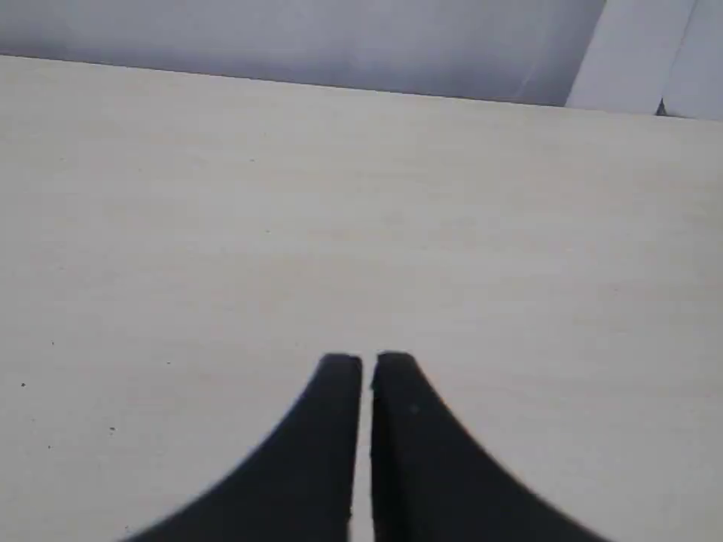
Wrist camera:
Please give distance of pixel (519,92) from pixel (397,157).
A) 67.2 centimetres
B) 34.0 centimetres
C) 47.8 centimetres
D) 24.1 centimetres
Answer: D
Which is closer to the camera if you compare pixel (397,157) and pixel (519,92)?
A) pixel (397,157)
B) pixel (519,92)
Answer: A
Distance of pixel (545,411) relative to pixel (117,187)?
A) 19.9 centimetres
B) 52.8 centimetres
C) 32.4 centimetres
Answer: C
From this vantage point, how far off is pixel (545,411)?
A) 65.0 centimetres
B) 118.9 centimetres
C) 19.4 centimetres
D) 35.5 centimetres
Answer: D
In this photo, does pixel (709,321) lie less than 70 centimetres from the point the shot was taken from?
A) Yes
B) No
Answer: A
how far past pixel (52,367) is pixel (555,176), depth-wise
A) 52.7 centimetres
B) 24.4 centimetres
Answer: B
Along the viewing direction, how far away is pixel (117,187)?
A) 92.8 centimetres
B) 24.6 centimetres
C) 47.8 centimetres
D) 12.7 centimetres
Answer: C
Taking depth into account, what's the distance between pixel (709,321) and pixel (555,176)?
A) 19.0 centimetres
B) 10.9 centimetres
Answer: A
